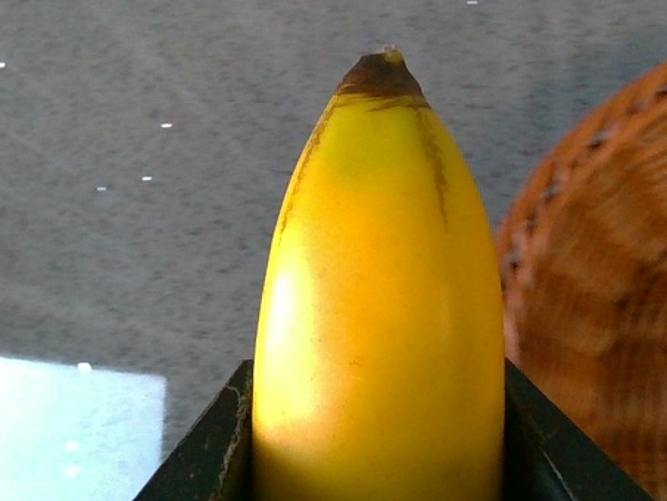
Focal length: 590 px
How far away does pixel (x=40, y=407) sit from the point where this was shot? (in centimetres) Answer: 29.7 centimetres
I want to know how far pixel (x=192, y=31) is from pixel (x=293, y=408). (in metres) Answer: 0.315 metres
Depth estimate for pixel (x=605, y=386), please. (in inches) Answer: 8.0 inches
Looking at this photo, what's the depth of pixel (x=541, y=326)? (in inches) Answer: 7.1 inches
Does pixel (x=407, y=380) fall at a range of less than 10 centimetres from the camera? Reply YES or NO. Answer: YES
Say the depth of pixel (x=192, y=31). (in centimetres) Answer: 34.1 centimetres
